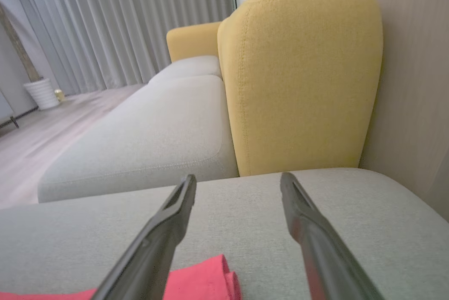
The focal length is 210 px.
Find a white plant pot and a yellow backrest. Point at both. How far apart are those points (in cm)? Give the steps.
White plant pot: at (39, 88), depth ~ 265.9 cm
Yellow backrest: at (300, 39), depth ~ 35.8 cm
Difference in the image plane ~ 280.3 cm
Depth difference = 265.9 - 35.8 = 230.1 cm
Total distance = sqrt(difference in the image plane**2 + depth difference**2) = sqrt(280.3**2 + 230.1**2) = 362.6 cm
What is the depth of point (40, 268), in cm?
26.4
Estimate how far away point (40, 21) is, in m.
2.890
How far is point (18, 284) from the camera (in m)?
0.246
